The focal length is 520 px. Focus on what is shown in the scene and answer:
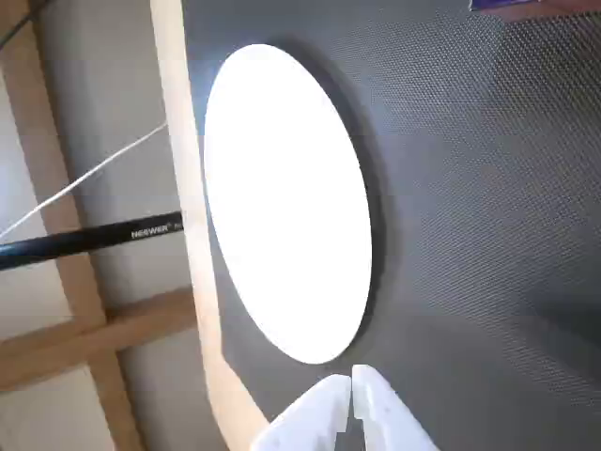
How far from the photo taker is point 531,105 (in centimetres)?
11.9

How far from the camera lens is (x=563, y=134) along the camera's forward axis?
0.113 metres

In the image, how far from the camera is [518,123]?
12.3 centimetres

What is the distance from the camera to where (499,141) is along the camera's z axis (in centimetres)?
13.0

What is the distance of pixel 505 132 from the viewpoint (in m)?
0.127

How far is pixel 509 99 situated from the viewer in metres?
0.123

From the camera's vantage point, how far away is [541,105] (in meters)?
0.116

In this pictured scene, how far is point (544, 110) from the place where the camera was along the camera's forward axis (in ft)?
0.381
